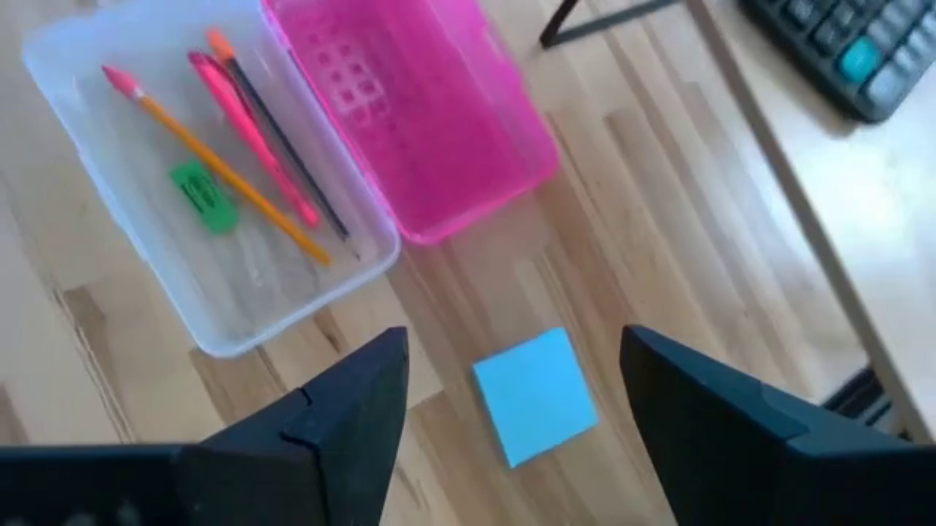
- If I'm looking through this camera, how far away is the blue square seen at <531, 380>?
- That's 0.352 meters.
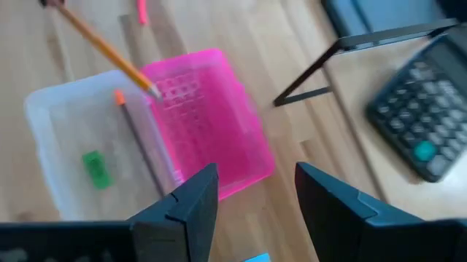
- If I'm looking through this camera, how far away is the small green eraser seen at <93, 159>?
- That's 0.309 meters.
